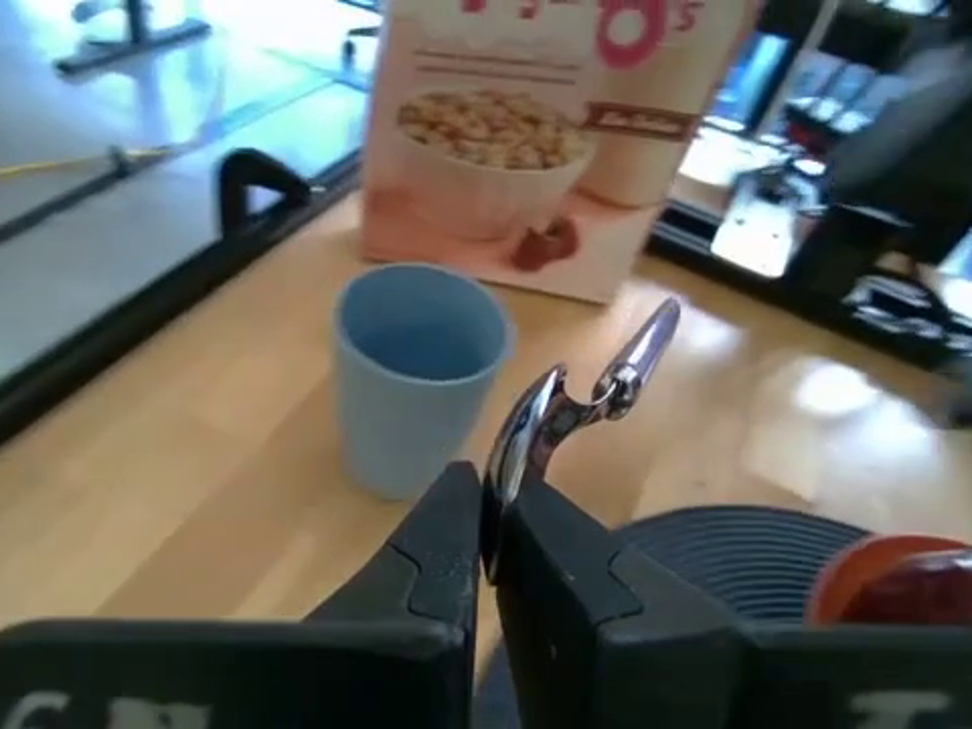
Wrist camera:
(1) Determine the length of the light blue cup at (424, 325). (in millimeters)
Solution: About 110 mm
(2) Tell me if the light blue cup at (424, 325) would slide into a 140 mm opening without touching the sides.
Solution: Yes
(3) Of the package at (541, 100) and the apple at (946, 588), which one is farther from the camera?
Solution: The package
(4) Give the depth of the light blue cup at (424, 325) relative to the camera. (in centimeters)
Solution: About 32.2 cm
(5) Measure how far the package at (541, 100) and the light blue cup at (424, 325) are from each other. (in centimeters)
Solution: About 17.1 cm
